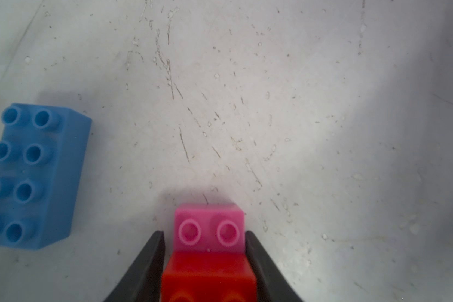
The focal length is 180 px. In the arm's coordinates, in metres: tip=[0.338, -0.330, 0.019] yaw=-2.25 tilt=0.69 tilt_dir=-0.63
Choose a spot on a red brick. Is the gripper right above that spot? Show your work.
Red brick: pixel (208, 274)
Going straight down, the gripper lands at: (205, 242)
Gap right in the picture ≈ 0.002 m
Gap up in the picture ≈ -0.004 m
Picture right, in the arm's axes = (cos(yaw), sin(yaw)) = (cos(-2.25), sin(-2.25)) = (-0.628, -0.778)
Picture up, in the arm's axes = (-sin(yaw), cos(yaw)) = (0.778, -0.628)
Move = gap right × picture right + gap up × picture up = 0.002 × (-0.628, -0.778) + (-0.004) × (0.778, -0.628) = (-0.004, 0.001) m
Goal = tip + move = (0.338, -0.330) + (-0.004, 0.001) = (0.334, -0.329) m
Distance to move = √((-0.004)² + 0.001²) = 0.004 m
Lined up (within 0.02 m)? 0.004 < 0.02, so yes
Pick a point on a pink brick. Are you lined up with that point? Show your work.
Pink brick: pixel (208, 226)
Going straight down, the gripper lands at: (205, 242)
Gap right in the picture ≈ 0.002 m
Gap up in the picture ≈ 0.009 m
Picture right, in the arm's axes = (cos(yaw), sin(yaw)) = (cos(-2.25), sin(-2.25)) = (-0.628, -0.778)
Picture up, in the arm's axes = (-sin(yaw), cos(yaw)) = (0.778, -0.628)
Move = gap right × picture right + gap up × picture up = 0.002 × (-0.628, -0.778) + 0.009 × (0.778, -0.628) = (0.006, -0.007) m
Goal = tip + move = (0.338, -0.330) + (0.006, -0.007) = (0.344, -0.337) m
Distance to move = √(0.006² + (-0.007)²) = 0.009 m
Lined up (within 0.02 m)? 0.009 < 0.02, so yes
